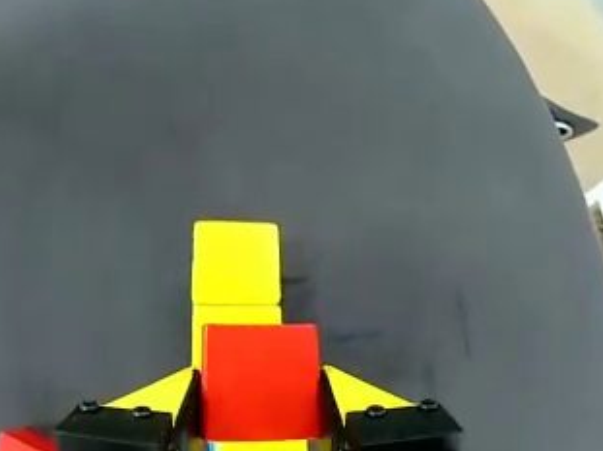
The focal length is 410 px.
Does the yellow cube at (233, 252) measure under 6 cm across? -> yes
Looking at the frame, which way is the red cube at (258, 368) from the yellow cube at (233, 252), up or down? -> down
